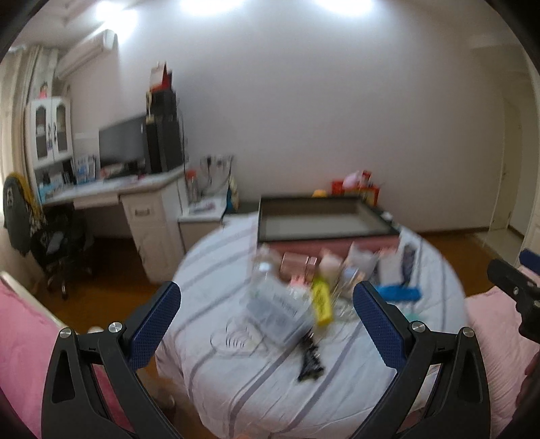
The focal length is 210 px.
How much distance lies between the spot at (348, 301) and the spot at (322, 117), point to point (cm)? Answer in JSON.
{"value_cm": 145}
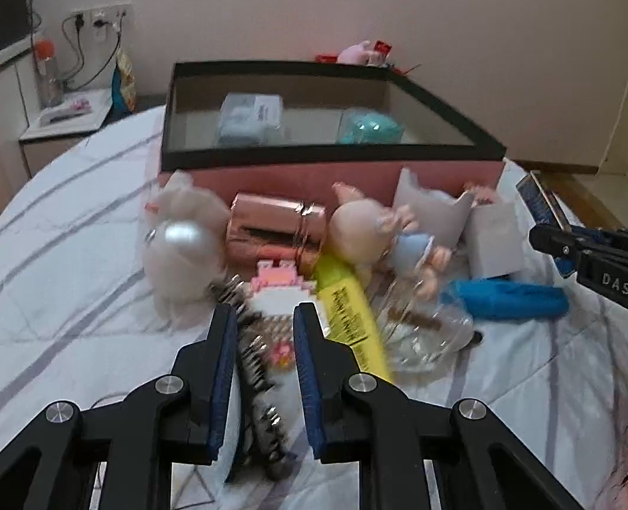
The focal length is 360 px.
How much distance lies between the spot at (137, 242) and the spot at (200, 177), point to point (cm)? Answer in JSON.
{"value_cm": 6}
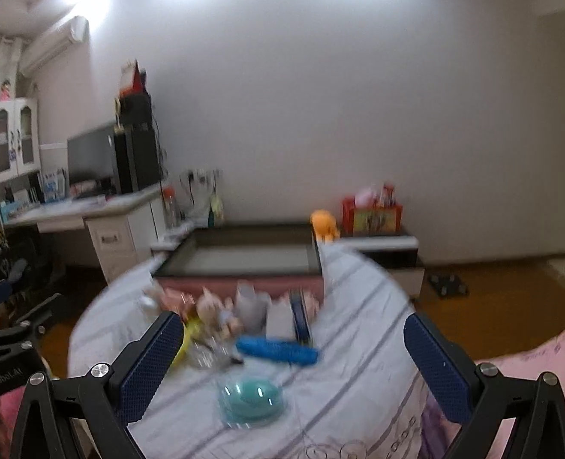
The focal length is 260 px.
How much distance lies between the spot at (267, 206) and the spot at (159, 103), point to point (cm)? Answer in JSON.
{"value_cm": 100}
